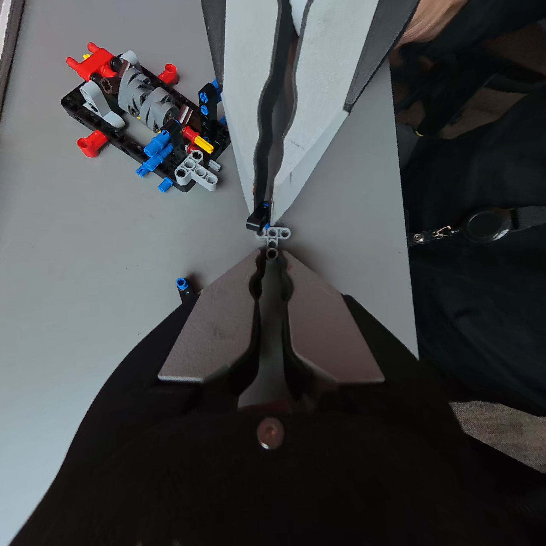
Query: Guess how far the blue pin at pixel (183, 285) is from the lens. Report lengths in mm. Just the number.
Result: 128
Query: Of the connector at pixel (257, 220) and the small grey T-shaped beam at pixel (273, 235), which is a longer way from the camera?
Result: small grey T-shaped beam
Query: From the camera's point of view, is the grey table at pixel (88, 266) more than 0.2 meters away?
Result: No.
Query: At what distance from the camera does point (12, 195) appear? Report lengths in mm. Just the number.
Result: 132
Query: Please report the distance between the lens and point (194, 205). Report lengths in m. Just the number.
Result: 0.153
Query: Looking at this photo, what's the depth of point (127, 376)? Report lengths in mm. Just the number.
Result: 65
